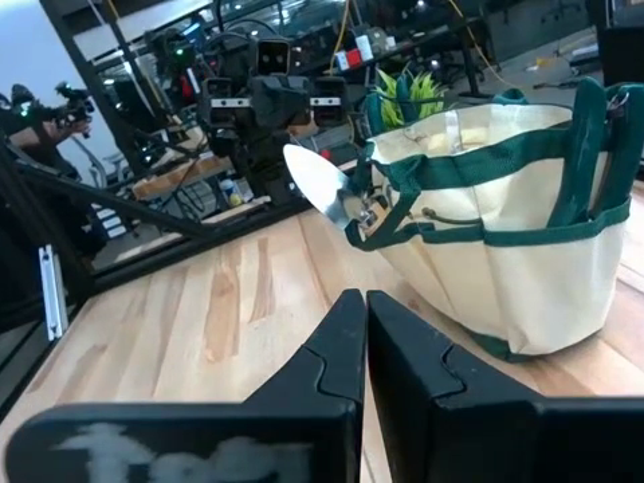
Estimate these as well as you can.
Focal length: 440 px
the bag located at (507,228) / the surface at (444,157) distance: 54 millimetres.
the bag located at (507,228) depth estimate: 245 millimetres.
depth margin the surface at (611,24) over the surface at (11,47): 603 millimetres.
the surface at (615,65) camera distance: 2977 millimetres.
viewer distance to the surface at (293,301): 478 millimetres.
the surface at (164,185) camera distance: 1657 millimetres.
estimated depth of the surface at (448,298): 307 millimetres.
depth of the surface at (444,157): 250 millimetres.
